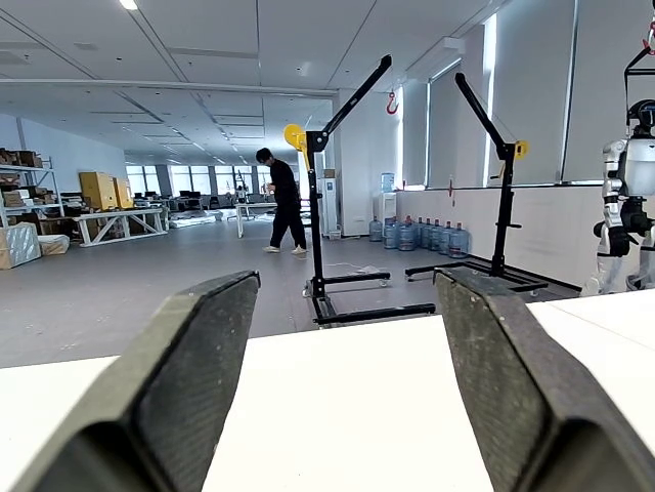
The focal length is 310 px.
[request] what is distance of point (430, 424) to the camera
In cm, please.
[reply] Looking through the camera, point (430, 424) is about 30.0 centimetres away.
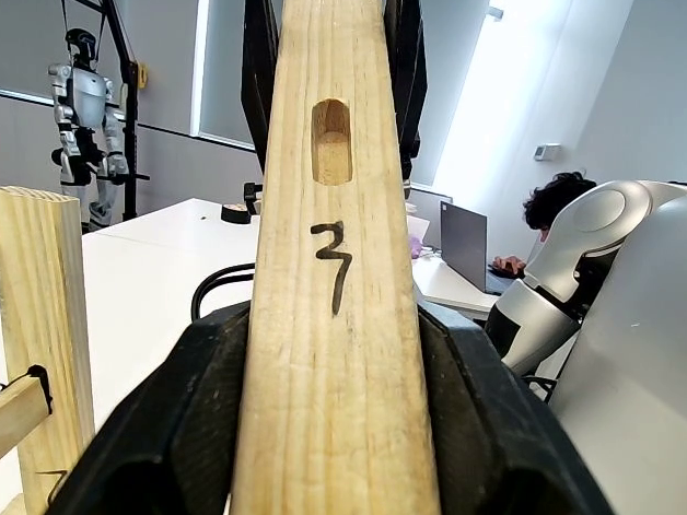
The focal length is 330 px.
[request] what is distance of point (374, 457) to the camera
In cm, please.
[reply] Looking through the camera, point (374, 457) is about 6.2 centimetres away.
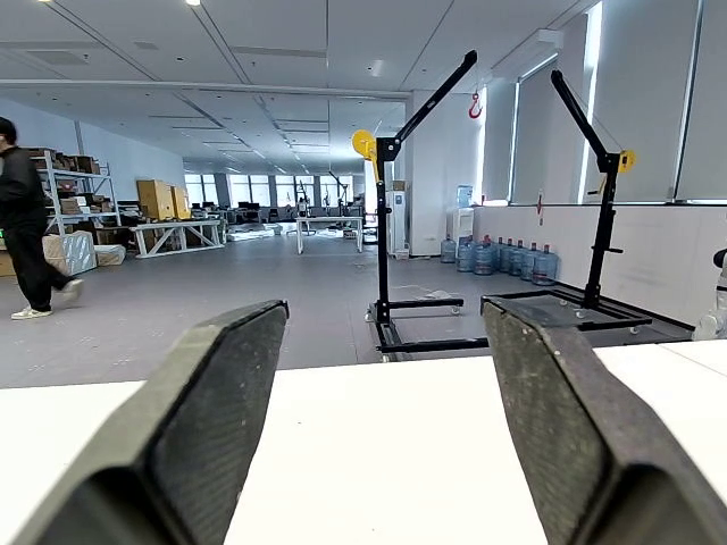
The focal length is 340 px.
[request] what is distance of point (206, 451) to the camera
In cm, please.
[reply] Looking through the camera, point (206, 451) is about 6.2 centimetres away.
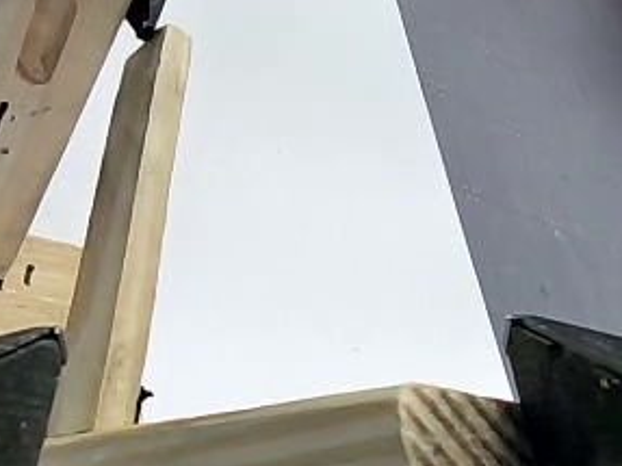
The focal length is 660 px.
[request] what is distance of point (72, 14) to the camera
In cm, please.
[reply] Looking through the camera, point (72, 14) is about 19.3 centimetres away.
